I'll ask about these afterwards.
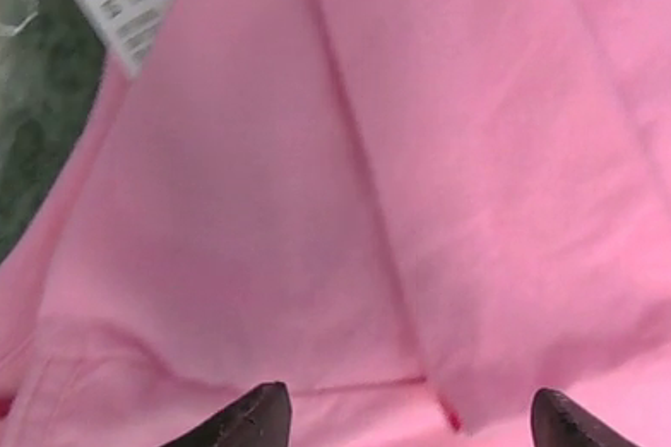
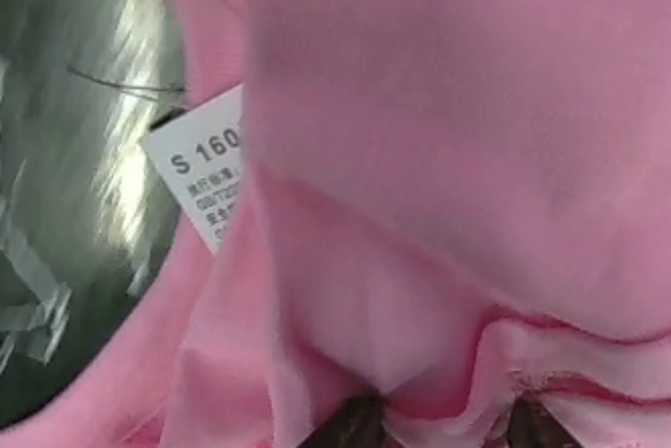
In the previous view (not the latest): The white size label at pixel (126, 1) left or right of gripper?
left

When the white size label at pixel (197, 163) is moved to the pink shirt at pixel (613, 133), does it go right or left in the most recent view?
right

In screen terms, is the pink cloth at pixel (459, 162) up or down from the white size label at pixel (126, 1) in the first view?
down

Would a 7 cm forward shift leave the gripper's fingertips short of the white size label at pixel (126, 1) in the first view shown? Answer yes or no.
no

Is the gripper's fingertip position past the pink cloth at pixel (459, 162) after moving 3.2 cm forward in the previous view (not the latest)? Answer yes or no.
no

